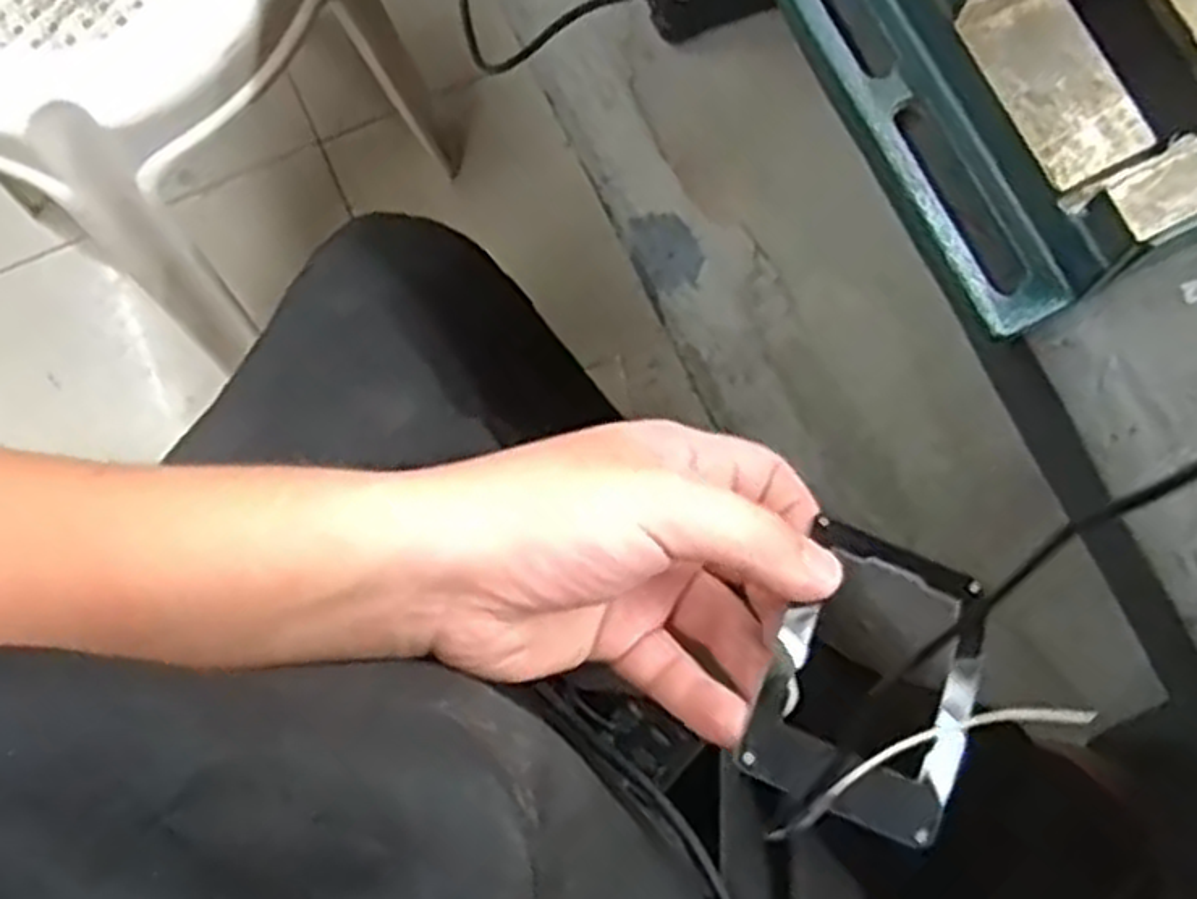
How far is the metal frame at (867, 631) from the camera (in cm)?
35.9
